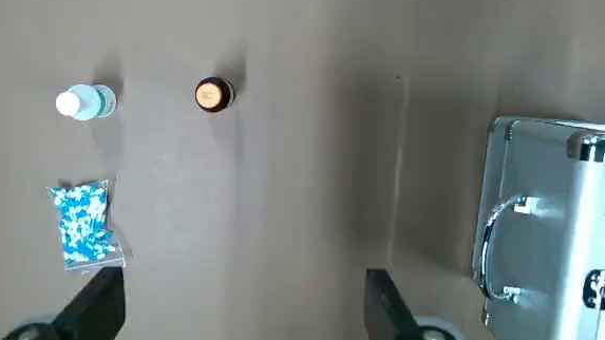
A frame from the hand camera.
Q: Pulling a blind down over this picture from the top, which disappears first: the white bottle at 82,101 or the blue-speckled pill packet at 90,244?
A: The white bottle.
Q: If depth is the z coordinate along the optical axis, pointing away from the lens, is the depth of the curved chrome handle at 510,294 lower than that of the blue-speckled pill packet at 90,244?
A: Yes.
Q: When shrinking the frame from the left edge only, which survives the crop longest, the white bottle at 82,101 or the curved chrome handle at 510,294?
A: The curved chrome handle.
Q: Cutting away the image from the bottom up, is the white bottle at 82,101 gone before the blue-speckled pill packet at 90,244?
A: No.
Q: Which side of the curved chrome handle at 510,294, left or right from the camera's view, can a gripper come in from sideways with no risk of bumping the white bottle at 82,101?
A: Right.
Q: Gust hitting the blue-speckled pill packet at 90,244 on its outward-facing side: would it move left or right in the photo?
A: Right.
